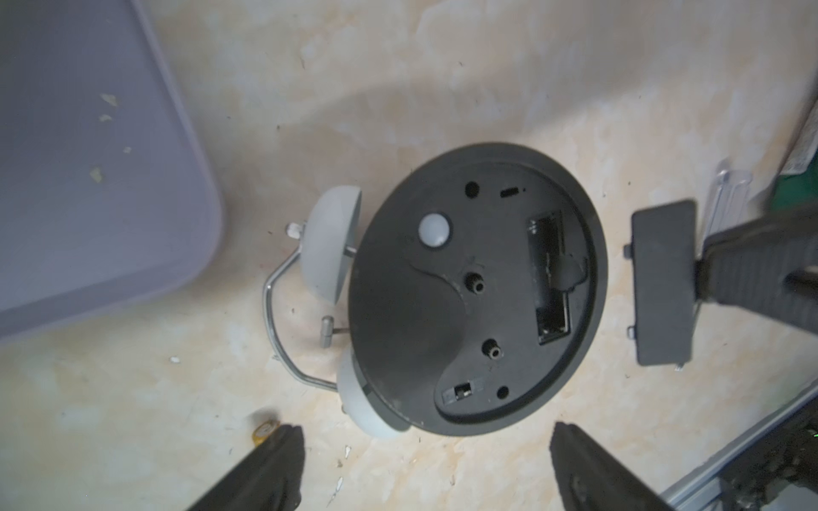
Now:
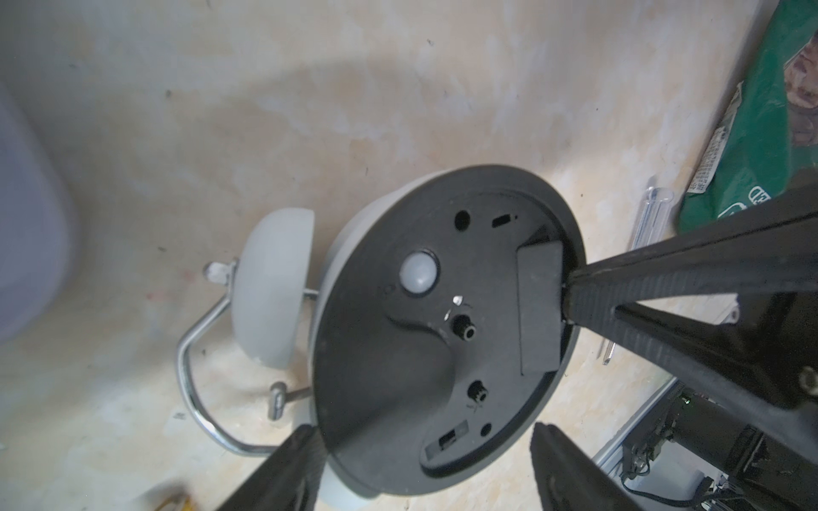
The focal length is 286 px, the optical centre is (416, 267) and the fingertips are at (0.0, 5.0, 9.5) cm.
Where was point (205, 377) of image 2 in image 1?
[293, 330]
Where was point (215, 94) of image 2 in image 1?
[305, 123]
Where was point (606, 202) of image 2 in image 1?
[661, 189]
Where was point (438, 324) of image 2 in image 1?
[451, 277]
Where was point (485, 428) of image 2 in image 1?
[502, 390]
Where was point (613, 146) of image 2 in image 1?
[665, 132]
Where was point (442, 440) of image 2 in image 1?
[457, 389]
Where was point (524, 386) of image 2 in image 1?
[543, 357]
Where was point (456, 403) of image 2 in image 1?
[470, 356]
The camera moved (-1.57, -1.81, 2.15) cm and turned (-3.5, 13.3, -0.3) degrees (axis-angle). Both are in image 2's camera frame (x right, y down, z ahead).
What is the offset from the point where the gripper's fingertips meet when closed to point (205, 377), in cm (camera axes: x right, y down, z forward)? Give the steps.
Match in image 1: (293, 330)
Lens distortion: small
With the camera's turn undone = (293, 330) rotated by (3.5, -13.3, 0.3) degrees = (206, 319)
Parallax in y = 319 − 377 = -58 px
Pixels from centre = 319 − 267 = 52 px
Depth = (focal length × move down − pixels from centre × move ahead) / parallax = (286 × (-1.81) − 52 × 2.15) / (-58) = (-517.66 − 111.8) / (-58) = -629.46 / (-58) = 10.9 cm
Right of the camera ≈ -8.1 cm
Down from the camera ≈ 3.9 cm
Offset = (right, down, depth) − fingertips = (-8.1, 3.9, 10.9) − (0.0, 5.0, 9.5) = (-8.1, -1.1, 1.4) cm
Between the fingers? no
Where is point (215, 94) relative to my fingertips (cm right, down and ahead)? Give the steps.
Match in image 1: (305, 123)
Lens distortion: small, but non-square pixels can throw off triangulation
Depth ≈ 9.0 cm
Right of the camera ≈ -6.4 cm
Down from the camera ≈ -5.1 cm
Offset = (right, down, depth) − fingertips = (-6.4, -5.1, 9.0) − (0.0, 5.0, 9.5) = (-6.4, -10.1, -0.5) cm
Between the fingers? no
